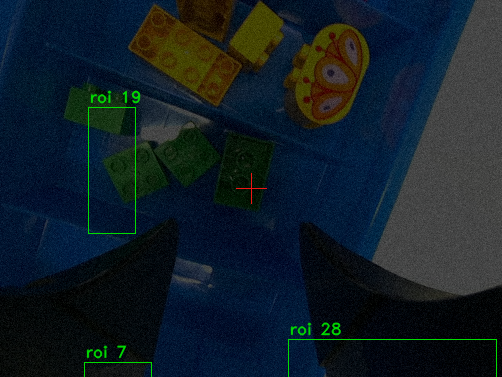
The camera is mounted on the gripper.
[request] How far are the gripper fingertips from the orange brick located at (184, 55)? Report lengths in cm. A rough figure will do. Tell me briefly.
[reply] Roughly 11 cm.
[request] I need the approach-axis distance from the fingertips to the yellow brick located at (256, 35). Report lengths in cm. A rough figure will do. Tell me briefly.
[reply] About 11 cm along the axis.
